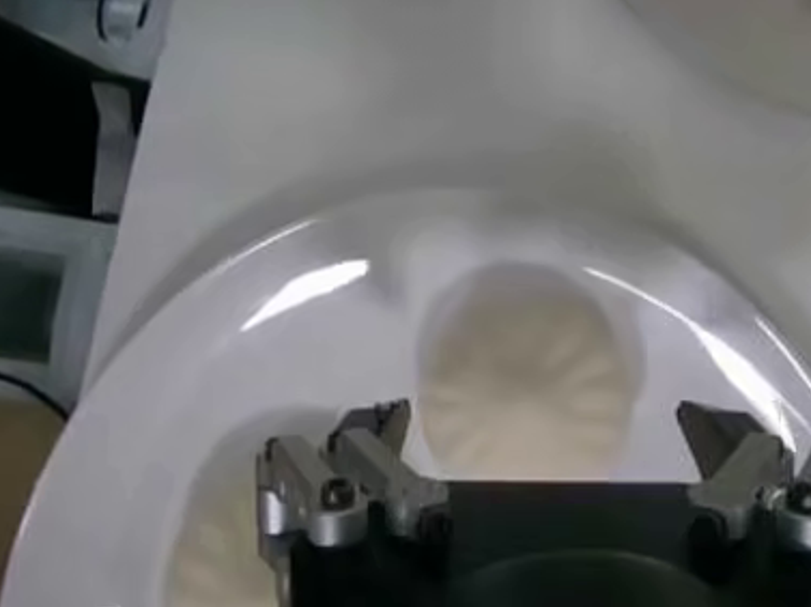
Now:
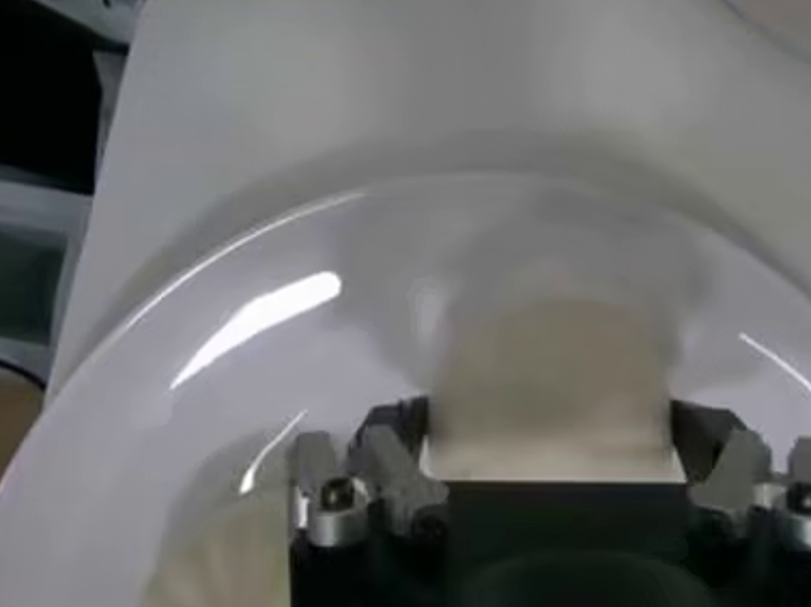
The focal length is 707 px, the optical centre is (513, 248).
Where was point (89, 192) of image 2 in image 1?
[90, 215]
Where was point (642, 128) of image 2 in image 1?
[600, 149]
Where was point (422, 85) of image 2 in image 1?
[407, 113]
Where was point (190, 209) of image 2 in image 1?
[202, 225]
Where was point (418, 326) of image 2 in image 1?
[405, 324]
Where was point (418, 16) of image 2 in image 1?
[403, 53]
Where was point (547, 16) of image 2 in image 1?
[516, 52]
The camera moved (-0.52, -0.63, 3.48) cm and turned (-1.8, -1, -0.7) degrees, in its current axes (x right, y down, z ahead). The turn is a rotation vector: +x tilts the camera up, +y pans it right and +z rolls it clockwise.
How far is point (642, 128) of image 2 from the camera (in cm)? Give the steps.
Same point in image 1: (600, 149)
Lens distortion: small
Corrected for the turn = (600, 149) rotated by (1.8, 1, 0.7) degrees = (614, 127)
Parallax in x = 614 - 642 = -28 px
Pixels from centre = 614 - 513 = 101 px
Depth = (focal length · move right - pixels from centre · move ahead) / parallax = (707 · (-0.52) - 101 · 3.48) / (-28) = (-367.64 - 351.48) / (-28) = -719.12 / (-28) = 25.7 cm
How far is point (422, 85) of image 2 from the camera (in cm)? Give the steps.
Same point in image 1: (407, 113)
Lens distortion: small
Corrected for the turn = (407, 113) rotated by (1.8, 1, 0.7) degrees = (421, 89)
Parallax in y = 89 - 85 = 4 px, too small to triangulate
Depth ≈ 26.4 cm
